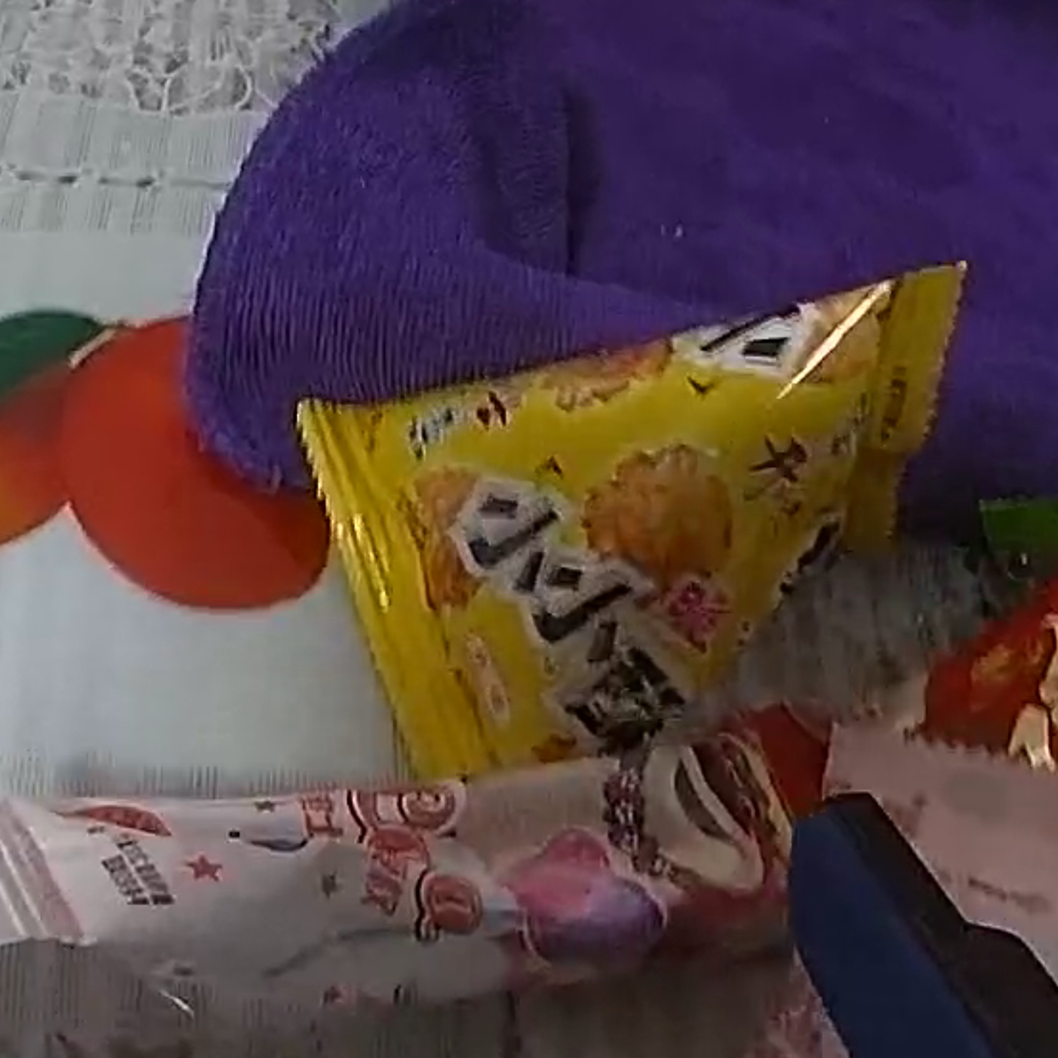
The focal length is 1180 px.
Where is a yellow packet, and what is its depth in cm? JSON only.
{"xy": [568, 545], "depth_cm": 13.8}
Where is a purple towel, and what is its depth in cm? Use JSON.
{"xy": [675, 69], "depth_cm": 25.1}
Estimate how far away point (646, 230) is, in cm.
21.9
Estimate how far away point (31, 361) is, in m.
0.179
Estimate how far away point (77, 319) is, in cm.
18.5
